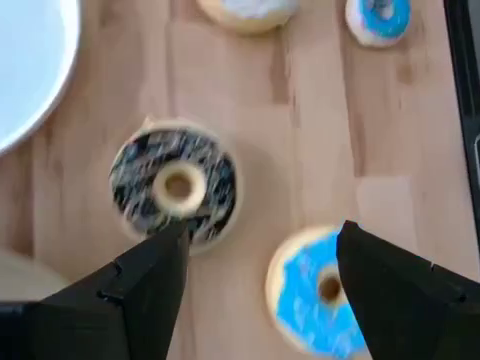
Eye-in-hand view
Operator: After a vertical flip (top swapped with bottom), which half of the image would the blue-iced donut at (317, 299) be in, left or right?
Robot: right
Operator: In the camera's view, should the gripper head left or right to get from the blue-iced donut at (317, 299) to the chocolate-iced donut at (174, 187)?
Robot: left
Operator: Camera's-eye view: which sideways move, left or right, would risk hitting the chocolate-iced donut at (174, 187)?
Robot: left
